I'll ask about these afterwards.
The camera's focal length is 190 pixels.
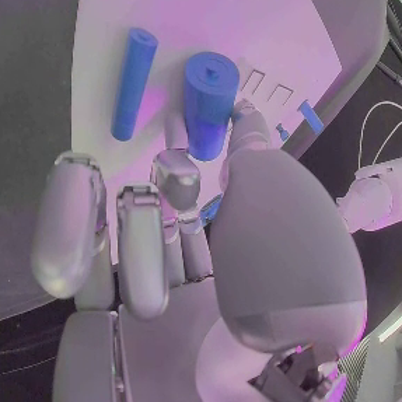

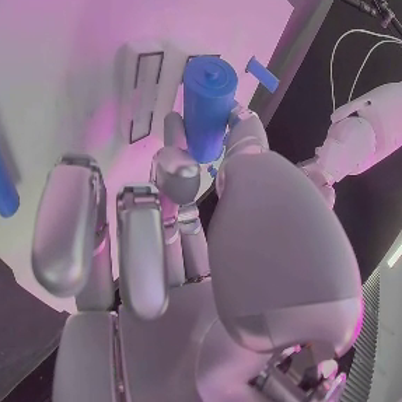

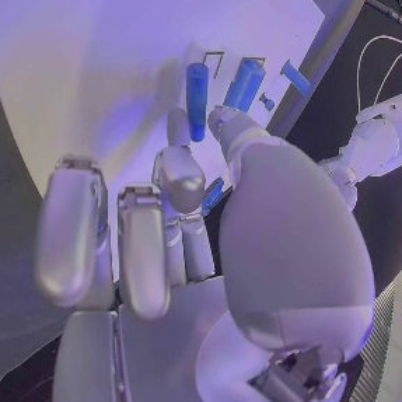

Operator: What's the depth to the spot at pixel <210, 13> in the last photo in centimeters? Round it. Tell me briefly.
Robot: 9cm, roughly.
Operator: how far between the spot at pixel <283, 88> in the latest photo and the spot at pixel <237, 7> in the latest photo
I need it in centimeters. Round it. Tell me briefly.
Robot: Looks like 22cm.
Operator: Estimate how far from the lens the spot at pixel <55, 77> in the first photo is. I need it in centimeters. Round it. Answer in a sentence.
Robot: It's about 7cm away.
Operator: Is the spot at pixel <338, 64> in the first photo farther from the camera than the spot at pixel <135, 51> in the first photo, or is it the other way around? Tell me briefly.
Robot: the spot at pixel <338, 64> in the first photo
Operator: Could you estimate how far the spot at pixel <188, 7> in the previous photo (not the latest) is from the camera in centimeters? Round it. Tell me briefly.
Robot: Depth: 9cm.
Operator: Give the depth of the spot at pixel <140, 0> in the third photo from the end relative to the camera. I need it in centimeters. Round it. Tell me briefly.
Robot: Roughly 6cm.
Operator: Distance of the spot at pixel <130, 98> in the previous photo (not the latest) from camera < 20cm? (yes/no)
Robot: yes
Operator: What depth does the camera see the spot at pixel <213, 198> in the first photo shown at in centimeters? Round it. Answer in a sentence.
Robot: I'd say 34cm.
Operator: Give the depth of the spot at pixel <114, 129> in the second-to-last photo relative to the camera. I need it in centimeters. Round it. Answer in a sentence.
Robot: The spot at pixel <114, 129> in the second-to-last photo sits about 12cm away.
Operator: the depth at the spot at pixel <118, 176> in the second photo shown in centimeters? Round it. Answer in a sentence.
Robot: I'd say 15cm.
